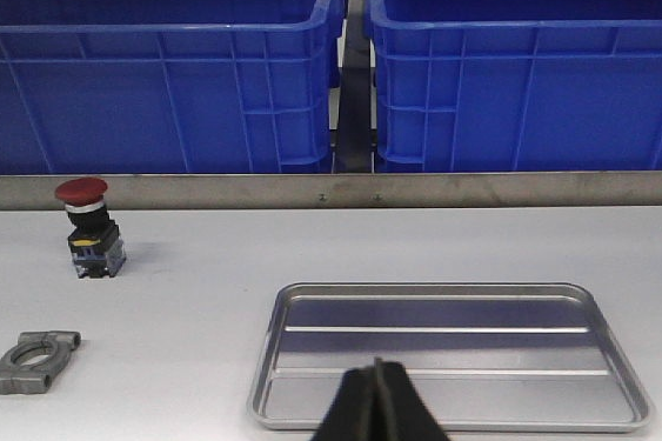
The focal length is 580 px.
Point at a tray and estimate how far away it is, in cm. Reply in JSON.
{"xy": [500, 358], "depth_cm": 38.9}
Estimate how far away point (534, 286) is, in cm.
45.0
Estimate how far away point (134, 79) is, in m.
0.534
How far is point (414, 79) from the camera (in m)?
0.534
